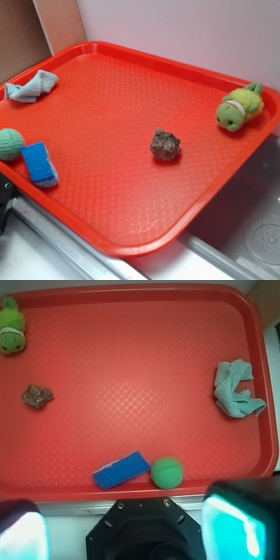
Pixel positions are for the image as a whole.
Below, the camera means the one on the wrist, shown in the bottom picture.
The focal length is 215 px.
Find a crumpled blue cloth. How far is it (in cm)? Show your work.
Position in the image: (228, 396)
Opposite edges: (231, 362), (244, 416)
Size in pixels = sqrt((244 - 231)^2 + (416 - 362)^2) = 56 px
Real size ≈ 7.7 cm
Depth = focal length * real size / size in pixels = 215 * 7.7 / 56 = 29.6 cm
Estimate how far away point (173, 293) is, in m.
0.31
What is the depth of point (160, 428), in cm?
29.4
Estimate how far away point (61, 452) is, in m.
0.29
